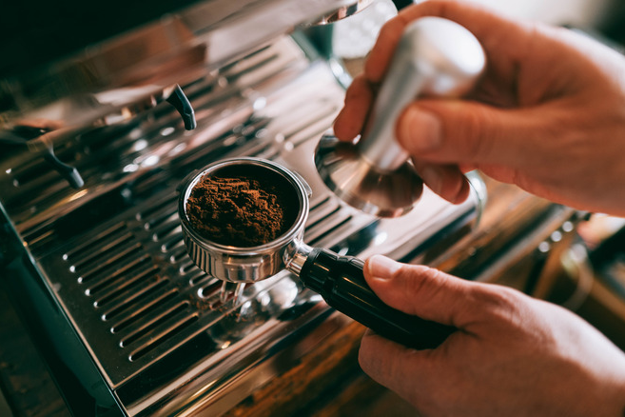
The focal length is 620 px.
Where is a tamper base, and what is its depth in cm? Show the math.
Pixel: (366, 180)
Opposite edges: (315, 154), (415, 204)
Size in pixels = sqrt((415 - 315)^2 + (204 - 154)^2) = 112 px
Real size ≈ 6.0 cm
Depth = focal length * real size / size in pixels = 620 * 6.0 / 112 = 33.2 cm
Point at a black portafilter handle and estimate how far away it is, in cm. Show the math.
Pixel: (365, 301)
Opposite edges: (306, 261), (436, 347)
Size in pixels = sqrt((436 - 306)^2 + (347 - 261)^2) = 156 px
Real size ≈ 8.6 cm
Depth = focal length * real size / size in pixels = 620 * 8.6 / 156 = 34.2 cm
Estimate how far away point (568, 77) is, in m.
0.319
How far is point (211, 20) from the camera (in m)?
0.286
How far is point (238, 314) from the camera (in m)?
0.367
